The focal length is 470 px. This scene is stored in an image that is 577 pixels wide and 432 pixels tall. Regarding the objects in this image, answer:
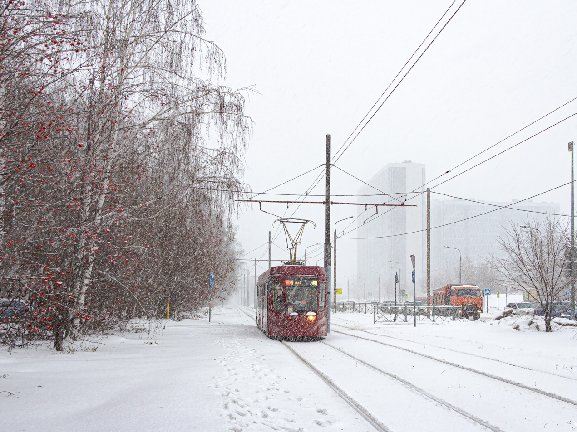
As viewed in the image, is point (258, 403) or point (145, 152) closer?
point (258, 403)

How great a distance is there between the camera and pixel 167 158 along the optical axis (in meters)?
11.1

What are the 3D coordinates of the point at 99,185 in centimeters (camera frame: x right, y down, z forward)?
(-365, -59, 901)

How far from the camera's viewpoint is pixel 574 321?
616 inches

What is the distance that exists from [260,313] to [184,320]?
841 centimetres

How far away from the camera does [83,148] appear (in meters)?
9.35

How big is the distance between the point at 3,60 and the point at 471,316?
35974mm

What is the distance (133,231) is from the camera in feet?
42.1

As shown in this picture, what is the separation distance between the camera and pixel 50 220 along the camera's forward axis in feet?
19.8

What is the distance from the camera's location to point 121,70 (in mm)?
9457

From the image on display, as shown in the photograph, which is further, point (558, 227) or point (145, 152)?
point (558, 227)

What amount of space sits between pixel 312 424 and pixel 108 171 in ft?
16.0

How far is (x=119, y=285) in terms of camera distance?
12270 mm

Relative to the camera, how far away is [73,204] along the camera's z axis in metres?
7.30

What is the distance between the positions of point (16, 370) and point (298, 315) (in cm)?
921

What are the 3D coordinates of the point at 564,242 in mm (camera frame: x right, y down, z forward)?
(9940, 949, 16617)

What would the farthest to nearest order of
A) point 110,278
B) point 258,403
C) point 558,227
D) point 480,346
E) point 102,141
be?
point 558,227, point 480,346, point 110,278, point 102,141, point 258,403

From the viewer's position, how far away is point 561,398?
21.7 feet

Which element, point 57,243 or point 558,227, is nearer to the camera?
point 57,243

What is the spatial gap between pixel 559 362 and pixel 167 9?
39.4ft

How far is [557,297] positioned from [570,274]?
36.4 inches

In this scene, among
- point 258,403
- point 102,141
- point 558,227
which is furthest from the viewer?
point 558,227

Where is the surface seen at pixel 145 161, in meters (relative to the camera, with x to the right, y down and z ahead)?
(-3.47, -1.33, 11.38)
